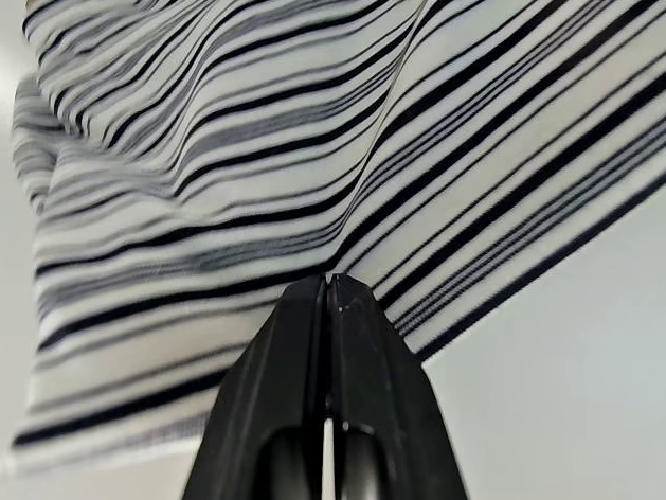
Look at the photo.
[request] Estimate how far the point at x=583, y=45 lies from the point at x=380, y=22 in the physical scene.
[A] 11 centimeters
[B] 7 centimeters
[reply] B
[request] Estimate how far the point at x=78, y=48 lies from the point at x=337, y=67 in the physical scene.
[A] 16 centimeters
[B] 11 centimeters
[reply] A
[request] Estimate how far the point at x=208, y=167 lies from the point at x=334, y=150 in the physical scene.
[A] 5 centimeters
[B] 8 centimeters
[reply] A
